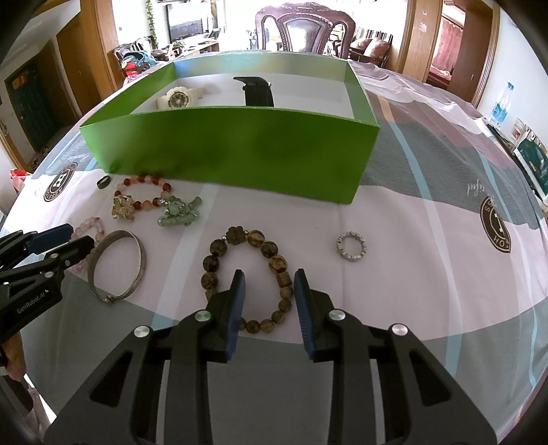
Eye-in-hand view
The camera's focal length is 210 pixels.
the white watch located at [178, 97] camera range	0.24 meters
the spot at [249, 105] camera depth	0.15 meters
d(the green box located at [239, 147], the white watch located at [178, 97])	0.19 meters
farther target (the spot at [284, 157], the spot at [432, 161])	the spot at [432, 161]
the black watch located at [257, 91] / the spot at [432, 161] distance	0.23 meters
